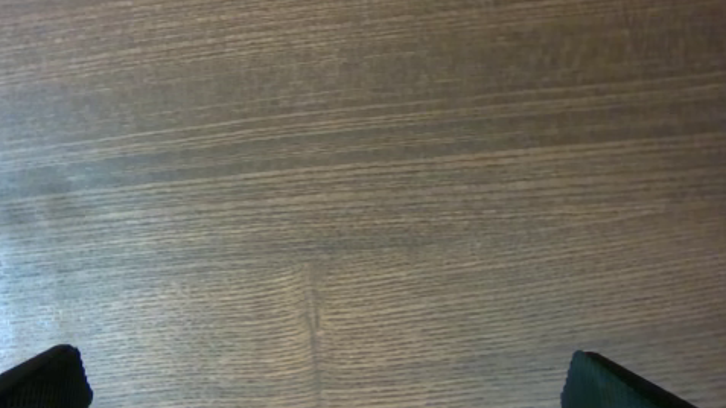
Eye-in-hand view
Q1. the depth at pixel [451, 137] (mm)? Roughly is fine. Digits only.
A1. 238

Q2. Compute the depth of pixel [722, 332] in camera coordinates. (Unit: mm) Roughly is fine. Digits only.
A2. 230

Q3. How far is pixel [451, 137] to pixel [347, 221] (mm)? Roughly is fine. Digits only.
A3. 63

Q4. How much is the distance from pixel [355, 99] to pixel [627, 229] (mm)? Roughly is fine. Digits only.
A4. 139

